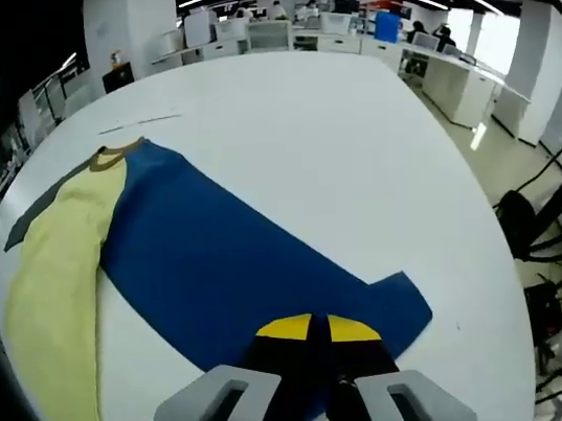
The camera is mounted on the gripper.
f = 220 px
the surface at [365, 100] camera range (cm) = 33.0
distance from the surface at [314, 149] to the surface at [206, 87] (cm) = 38.5
front-most of the surface at [455, 165], the surface at [232, 91] = surface at [455, 165]
measured distance the surface at [413, 119] to the surface at [428, 46] (cm) = 367.9
the surface at [314, 149] distance to camera (cm) = 23.5
the surface at [428, 46] camera range (cm) = 216.8
measured distance the surface at [455, 165] to the surface at [232, 91] (cm) = 41.6
the surface at [206, 87] vs the surface at [413, 119] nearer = surface at [413, 119]
